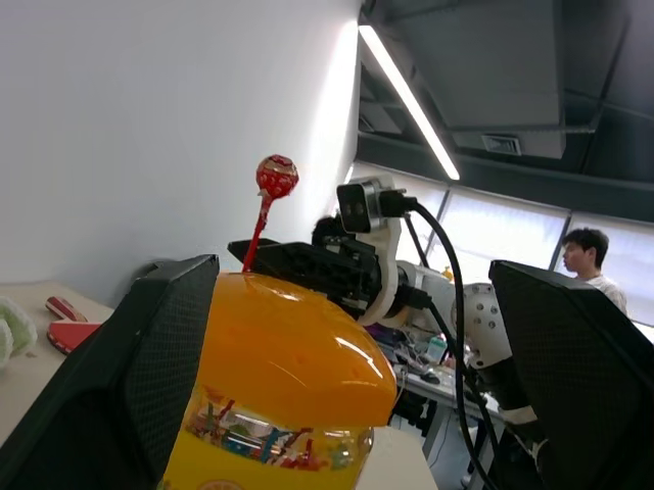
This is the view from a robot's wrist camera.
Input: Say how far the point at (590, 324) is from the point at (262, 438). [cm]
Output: 15.3
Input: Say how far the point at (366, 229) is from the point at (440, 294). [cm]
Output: 11.2
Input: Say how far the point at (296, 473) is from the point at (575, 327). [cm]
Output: 15.6
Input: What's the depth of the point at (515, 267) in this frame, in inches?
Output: 3.7
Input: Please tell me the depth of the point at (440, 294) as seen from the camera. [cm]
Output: 36.1
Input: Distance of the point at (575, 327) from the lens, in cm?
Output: 6.9
